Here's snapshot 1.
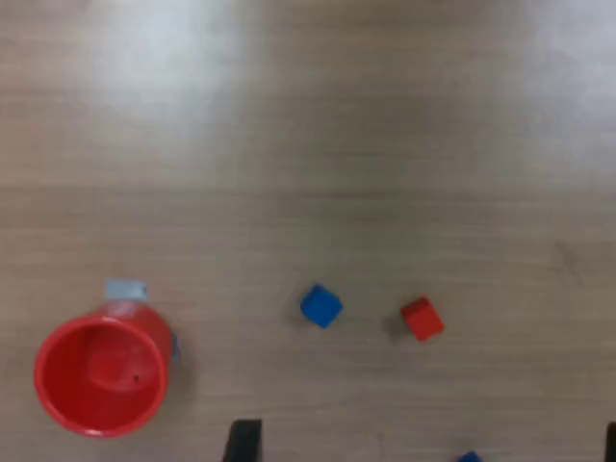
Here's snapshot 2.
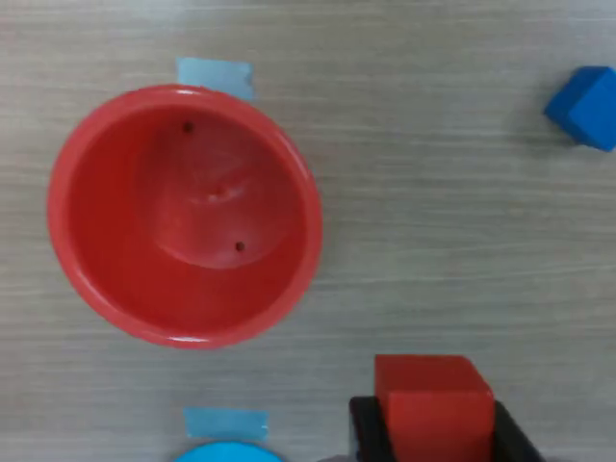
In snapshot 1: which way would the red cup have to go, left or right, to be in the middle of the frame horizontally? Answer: right
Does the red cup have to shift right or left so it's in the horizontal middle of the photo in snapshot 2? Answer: right
